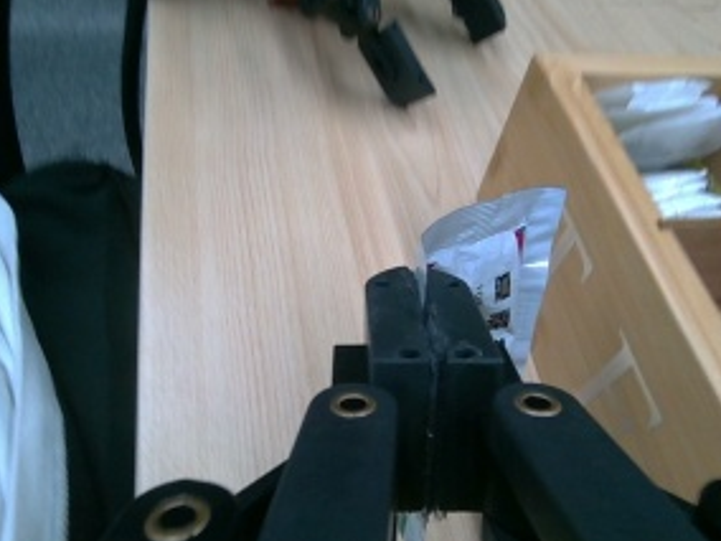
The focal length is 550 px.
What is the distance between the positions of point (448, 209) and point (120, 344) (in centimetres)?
15.6

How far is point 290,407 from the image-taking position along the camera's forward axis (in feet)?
0.61

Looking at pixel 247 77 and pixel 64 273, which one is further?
pixel 247 77

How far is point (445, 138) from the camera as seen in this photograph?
27.2cm

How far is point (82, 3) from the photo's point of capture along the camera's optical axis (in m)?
1.29

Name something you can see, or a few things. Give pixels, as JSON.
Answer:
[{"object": "sachet", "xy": [501, 252]}]

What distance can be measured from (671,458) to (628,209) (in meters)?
0.07

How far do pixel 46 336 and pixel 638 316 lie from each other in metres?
0.23

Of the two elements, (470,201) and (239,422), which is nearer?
(239,422)

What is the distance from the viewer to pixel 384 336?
0.09 meters

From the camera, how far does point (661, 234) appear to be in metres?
0.15

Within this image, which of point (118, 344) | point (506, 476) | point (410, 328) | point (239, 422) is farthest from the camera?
point (118, 344)

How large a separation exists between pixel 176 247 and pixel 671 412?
177 mm

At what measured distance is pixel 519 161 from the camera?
0.21 metres

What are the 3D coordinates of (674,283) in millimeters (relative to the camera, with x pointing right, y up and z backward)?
(80, -3, -138)

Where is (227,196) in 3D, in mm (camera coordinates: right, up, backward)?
(-57, 31, -237)

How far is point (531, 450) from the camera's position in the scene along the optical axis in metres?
0.06

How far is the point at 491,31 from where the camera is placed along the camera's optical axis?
30.9 centimetres
